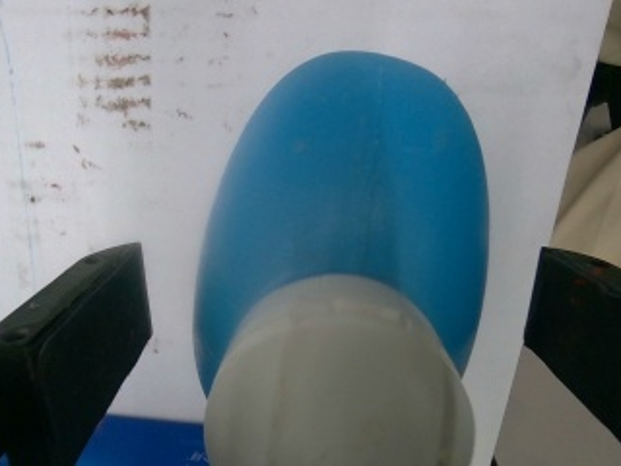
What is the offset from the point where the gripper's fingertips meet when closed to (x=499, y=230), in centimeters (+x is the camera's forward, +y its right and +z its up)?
(12.7, 10.1, 0.9)

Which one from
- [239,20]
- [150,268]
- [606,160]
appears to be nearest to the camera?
[239,20]

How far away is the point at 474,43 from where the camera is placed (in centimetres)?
21.6

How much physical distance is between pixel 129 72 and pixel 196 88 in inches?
1.42

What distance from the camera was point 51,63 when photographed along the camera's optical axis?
0.21m

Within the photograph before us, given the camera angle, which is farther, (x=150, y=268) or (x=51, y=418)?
(x=150, y=268)

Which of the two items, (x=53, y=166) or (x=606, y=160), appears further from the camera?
(x=606, y=160)

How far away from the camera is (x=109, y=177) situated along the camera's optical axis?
0.23 m

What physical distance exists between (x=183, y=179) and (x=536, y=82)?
0.19 meters

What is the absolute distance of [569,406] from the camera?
100.3 cm

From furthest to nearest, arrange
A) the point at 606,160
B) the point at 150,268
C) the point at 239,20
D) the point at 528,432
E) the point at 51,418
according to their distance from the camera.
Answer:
1. the point at 528,432
2. the point at 606,160
3. the point at 150,268
4. the point at 239,20
5. the point at 51,418

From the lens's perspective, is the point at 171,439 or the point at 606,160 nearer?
the point at 171,439

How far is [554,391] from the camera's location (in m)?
0.99

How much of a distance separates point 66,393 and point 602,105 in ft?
1.91

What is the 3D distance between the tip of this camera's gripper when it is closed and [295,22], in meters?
0.15

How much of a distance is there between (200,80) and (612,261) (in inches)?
13.83

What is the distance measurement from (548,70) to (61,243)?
283 millimetres

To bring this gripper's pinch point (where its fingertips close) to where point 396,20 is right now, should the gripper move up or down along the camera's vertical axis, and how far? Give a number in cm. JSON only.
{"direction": "up", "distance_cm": 11.4}

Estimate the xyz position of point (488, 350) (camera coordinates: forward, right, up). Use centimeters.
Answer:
(26.1, 10.8, -7.2)

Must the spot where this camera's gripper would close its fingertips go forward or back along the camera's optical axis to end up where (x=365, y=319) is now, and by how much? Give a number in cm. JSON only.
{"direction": "back", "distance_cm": 6.3}

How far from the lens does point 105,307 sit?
0.250ft

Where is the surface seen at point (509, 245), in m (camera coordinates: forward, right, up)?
(0.243, 0.113, -0.007)

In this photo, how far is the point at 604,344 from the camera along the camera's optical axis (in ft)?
0.25

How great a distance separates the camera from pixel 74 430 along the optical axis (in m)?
0.07

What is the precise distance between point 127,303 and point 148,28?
177 mm

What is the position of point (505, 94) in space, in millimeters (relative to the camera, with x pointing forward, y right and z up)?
(222, 101, 72)

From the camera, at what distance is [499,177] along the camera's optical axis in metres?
0.23
